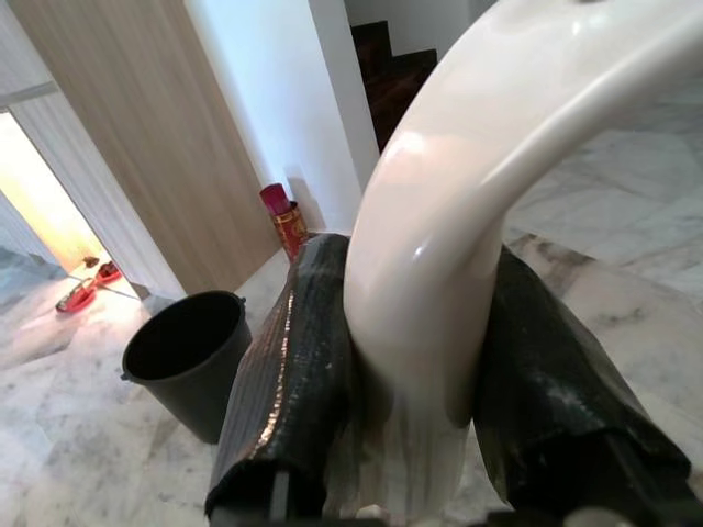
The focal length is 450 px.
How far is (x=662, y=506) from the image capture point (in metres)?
0.067

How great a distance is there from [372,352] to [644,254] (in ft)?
4.273

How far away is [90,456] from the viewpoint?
3.591 ft

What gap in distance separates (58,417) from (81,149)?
29.17 inches

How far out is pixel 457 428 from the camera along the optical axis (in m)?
0.074

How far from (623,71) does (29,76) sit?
4.432 ft

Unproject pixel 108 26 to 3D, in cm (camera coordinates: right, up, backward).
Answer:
(-58.6, 55.4, -107.8)

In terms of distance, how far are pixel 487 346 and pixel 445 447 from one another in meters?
0.022

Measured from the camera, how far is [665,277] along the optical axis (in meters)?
1.048

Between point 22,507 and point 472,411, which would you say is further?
point 22,507

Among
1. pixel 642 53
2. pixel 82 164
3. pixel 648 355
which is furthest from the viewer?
pixel 82 164

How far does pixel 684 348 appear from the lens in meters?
0.908

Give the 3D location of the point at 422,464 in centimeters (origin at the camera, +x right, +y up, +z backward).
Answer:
(1.3, -3.7, -7.7)

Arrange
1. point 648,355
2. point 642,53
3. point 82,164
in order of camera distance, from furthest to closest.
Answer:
point 82,164 > point 648,355 > point 642,53

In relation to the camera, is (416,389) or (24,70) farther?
(24,70)

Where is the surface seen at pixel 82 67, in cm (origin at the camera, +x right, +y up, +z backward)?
(-63.1, 44.5, -105.1)

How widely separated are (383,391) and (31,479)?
139.1cm

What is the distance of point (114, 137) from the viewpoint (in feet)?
3.716

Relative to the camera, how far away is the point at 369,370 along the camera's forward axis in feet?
0.207

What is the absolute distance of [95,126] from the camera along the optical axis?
3.581ft

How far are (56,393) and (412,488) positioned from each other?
5.172 ft

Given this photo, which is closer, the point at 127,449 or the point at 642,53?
the point at 642,53

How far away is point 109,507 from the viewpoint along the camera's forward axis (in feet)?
3.174
